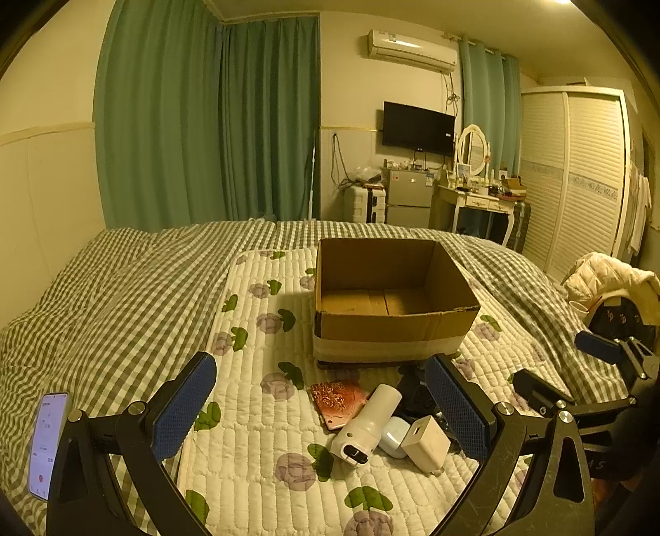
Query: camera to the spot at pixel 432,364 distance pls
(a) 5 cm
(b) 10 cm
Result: (b)
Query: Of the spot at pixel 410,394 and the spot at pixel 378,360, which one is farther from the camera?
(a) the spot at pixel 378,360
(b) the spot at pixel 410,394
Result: (a)
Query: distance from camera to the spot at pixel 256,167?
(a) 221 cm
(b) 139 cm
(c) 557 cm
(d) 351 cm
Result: (a)
